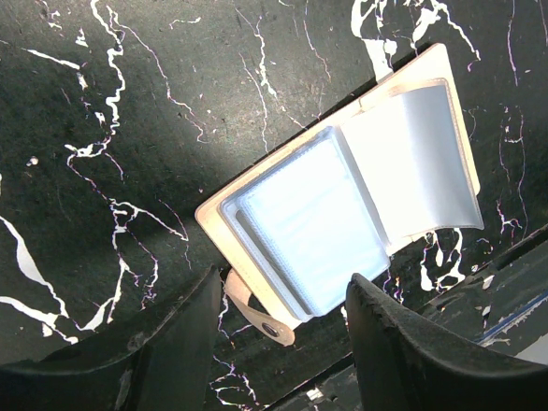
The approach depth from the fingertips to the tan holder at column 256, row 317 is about 3 centimetres.
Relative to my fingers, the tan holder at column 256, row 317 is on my left.
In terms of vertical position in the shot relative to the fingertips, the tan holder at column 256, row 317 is further down.
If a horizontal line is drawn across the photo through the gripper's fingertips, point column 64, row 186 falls above it.
